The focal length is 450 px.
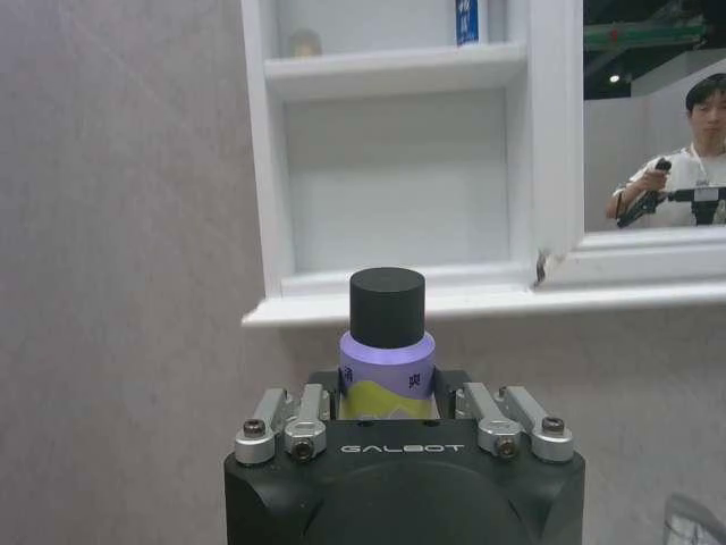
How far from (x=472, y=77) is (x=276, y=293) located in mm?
313

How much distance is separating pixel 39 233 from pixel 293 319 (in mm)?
387

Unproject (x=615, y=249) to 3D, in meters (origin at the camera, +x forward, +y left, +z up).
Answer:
(0.433, -0.245, 0.029)

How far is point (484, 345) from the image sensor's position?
562 mm

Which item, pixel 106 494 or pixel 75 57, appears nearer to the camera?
pixel 75 57

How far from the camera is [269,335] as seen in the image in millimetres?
571

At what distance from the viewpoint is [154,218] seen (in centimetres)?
56.2

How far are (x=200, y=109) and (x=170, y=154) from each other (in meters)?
0.07

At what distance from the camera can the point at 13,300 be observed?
1.902ft

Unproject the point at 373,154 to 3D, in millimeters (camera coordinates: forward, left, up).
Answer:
(542, -10, 151)

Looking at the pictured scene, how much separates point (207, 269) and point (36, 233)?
228 mm

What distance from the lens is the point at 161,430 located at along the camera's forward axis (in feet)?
1.95

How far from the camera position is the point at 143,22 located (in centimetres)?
53.7

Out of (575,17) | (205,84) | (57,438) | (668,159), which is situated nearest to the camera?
(575,17)

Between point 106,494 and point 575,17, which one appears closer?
point 575,17

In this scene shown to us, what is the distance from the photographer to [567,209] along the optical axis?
0.43 metres

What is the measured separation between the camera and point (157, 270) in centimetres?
57.0

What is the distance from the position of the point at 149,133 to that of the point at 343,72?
0.889 feet

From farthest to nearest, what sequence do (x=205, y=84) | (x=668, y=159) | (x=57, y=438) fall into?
(x=57, y=438), (x=205, y=84), (x=668, y=159)

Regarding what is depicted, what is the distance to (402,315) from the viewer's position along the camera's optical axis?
18.9 cm

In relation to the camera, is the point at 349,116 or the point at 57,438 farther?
the point at 57,438

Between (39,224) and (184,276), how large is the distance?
201mm

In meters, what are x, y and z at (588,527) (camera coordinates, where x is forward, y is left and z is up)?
(0.588, -0.297, -0.332)
